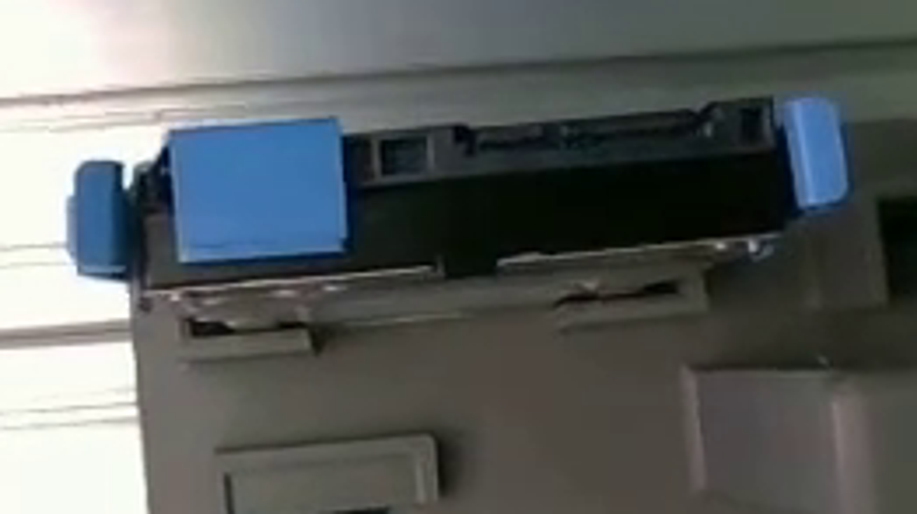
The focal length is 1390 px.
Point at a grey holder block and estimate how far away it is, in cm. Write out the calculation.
Position in the image: (351, 477)
Edge pixels: (220, 488), (440, 469)
Size in pixels = √((440 - 220)² + (488 - 469)²) = 221 px
True size ≈ 5.6 cm
Distance = focal length · true size / size in pixels = 1390 · 5.6 / 221 = 35.2 cm
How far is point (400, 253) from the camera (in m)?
0.213
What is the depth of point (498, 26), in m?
0.372
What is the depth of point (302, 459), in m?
0.350
